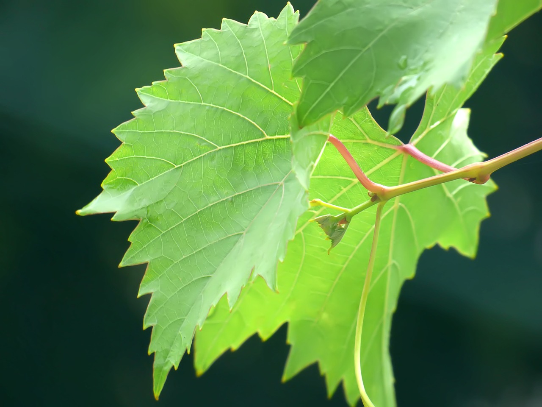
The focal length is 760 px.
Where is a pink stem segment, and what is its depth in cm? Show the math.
Pixel: (355, 166)
Edges: (329, 135), (377, 193)
Apparent size = √((377 - 329)² + (193 - 135)²) = 75 px
Physical size ≈ 2.2 cm
Depth = focal length × physical size / apparent size = 760 × 2.2 / 75 = 22.3 cm
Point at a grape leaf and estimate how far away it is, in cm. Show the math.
Pixel: (208, 177)
Edges: (154, 391), (255, 14)
Apparent size = √((255 - 154)² + (391 - 14)²) = 390 px
Physical size ≈ 11.9 cm
Depth = focal length × physical size / apparent size = 760 × 11.9 / 390 = 23.2 cm
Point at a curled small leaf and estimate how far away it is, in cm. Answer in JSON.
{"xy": [333, 227], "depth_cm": 21.6}
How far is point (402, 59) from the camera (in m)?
0.18
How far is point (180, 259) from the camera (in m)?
0.23
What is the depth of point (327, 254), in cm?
28.5
